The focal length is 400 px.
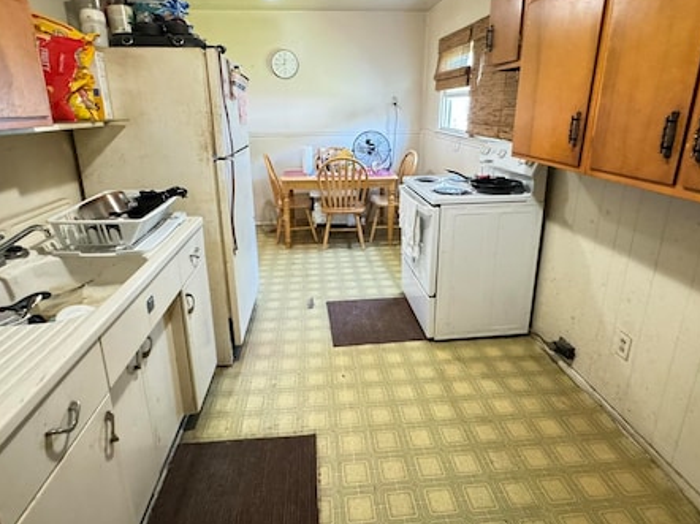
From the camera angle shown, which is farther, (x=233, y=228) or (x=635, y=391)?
(x=233, y=228)

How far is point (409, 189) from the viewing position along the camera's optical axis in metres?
2.62

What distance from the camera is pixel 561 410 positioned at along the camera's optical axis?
76.8 inches

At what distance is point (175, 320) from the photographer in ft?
5.49

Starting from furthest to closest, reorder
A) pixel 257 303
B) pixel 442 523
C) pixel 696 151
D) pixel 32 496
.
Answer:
pixel 257 303 → pixel 442 523 → pixel 696 151 → pixel 32 496

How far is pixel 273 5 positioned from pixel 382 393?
401 cm

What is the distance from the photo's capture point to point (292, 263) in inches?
147

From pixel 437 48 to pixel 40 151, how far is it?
369cm

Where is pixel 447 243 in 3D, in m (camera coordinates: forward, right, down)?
(2.28, 0.55, -0.12)

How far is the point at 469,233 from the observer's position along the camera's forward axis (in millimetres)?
2275

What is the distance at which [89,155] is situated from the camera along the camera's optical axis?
1.85 metres

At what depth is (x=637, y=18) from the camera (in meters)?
1.22

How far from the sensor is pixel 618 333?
72.6 inches

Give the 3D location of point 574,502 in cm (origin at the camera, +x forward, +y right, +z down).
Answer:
(153, 81, 86)

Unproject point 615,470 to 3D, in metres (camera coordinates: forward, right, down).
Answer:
(1.65, 1.04, 0.81)

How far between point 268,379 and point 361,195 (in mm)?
2248

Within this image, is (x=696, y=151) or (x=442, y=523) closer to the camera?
(x=696, y=151)

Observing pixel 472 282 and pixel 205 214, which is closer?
pixel 205 214

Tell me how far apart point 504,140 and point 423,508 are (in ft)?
6.91

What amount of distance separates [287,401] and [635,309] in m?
1.63

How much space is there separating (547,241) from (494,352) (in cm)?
72

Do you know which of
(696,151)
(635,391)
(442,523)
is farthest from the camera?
(635,391)

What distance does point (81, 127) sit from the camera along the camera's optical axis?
1.62 m
